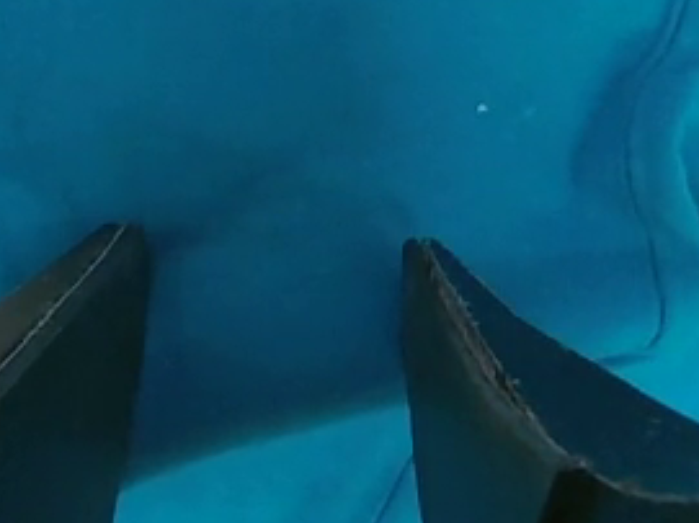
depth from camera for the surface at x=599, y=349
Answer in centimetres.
17.8 centimetres.
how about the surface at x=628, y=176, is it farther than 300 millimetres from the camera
no
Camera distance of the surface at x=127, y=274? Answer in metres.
0.141 metres.
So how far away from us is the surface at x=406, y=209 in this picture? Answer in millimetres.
Close to 162 millimetres.
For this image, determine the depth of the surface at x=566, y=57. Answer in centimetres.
Somewhere near 15.5 centimetres.
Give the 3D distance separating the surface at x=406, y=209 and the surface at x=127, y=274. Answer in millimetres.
My estimate is 46 millimetres.
